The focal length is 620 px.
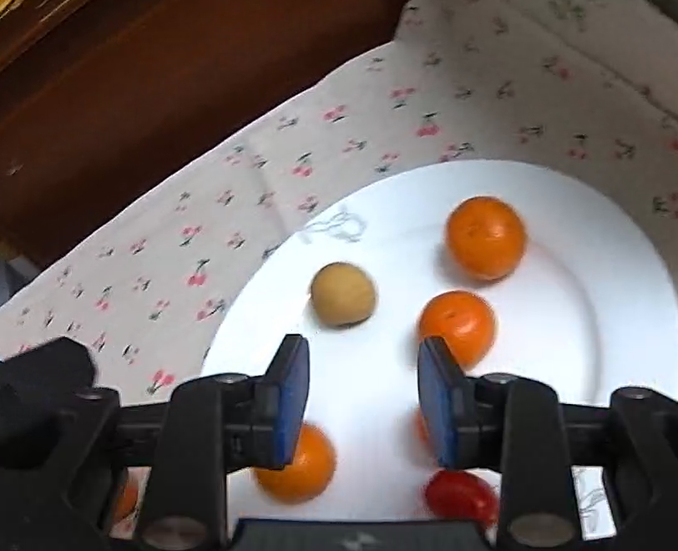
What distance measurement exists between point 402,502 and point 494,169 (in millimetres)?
150

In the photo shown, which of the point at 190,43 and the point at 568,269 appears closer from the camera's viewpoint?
the point at 568,269

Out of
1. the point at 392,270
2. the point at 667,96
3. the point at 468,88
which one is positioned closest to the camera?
the point at 667,96

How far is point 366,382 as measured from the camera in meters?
0.257

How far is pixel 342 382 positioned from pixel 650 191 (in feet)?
0.499

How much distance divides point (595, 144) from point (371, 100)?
0.506 ft

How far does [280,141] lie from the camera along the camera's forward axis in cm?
38.4

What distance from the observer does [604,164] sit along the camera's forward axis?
0.255 meters

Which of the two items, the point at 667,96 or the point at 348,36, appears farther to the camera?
the point at 348,36

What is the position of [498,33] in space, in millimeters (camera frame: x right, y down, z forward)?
(84, -126, 303)

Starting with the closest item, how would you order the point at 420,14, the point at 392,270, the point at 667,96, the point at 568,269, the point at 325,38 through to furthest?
1. the point at 667,96
2. the point at 568,269
3. the point at 392,270
4. the point at 420,14
5. the point at 325,38

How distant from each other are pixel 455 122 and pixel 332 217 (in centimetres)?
8.8

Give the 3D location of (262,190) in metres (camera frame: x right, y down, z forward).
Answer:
(-0.046, -0.051, 0.370)

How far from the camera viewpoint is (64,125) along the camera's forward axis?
1.364ft

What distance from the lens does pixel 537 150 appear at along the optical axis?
0.938 ft

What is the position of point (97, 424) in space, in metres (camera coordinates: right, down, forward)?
(-0.035, 0.022, 0.083)

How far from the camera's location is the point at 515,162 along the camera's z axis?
291 millimetres

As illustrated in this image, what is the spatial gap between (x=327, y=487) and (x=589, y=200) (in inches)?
6.12

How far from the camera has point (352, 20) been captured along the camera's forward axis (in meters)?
0.390

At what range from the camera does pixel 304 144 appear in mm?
374

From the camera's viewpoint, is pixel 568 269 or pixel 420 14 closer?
pixel 568 269

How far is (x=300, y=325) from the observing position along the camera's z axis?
290 mm

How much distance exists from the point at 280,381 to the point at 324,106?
0.298 metres
